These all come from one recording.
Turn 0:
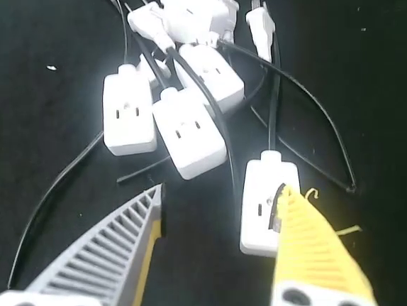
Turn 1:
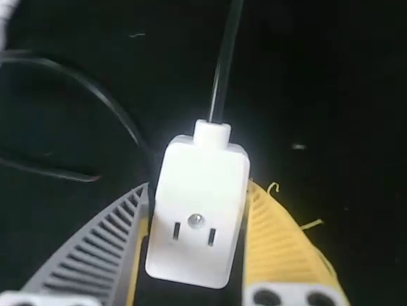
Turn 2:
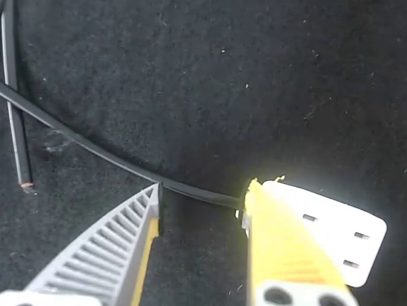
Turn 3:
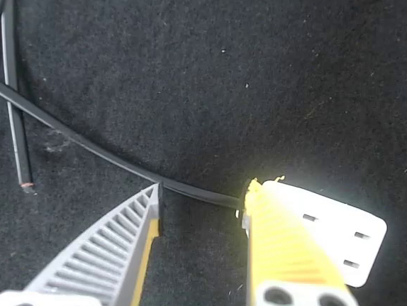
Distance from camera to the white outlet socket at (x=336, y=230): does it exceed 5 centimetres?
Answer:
yes
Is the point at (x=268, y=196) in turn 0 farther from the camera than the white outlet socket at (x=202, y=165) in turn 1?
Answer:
yes
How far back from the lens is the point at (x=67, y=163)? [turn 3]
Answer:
13.5 centimetres
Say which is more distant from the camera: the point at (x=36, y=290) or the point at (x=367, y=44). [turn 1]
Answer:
the point at (x=367, y=44)
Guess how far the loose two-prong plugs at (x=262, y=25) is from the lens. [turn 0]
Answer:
22.7 centimetres
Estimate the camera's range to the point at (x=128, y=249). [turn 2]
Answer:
8.9 centimetres
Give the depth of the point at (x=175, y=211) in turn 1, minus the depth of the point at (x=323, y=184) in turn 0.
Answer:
-7.1 centimetres
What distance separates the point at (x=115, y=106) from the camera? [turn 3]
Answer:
13.4 centimetres
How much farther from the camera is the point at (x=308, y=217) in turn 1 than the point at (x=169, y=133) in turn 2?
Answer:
7.1 centimetres
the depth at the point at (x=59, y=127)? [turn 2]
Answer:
13.2 centimetres
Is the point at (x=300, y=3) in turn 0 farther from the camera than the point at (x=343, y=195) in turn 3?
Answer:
yes
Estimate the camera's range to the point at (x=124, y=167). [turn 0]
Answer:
20.6 centimetres
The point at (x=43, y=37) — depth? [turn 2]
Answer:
12.9 centimetres
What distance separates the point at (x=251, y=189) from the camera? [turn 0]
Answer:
17.3 centimetres
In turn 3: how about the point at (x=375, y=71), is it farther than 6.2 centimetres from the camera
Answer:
yes
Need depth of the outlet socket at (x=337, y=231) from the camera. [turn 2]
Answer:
12.6 centimetres
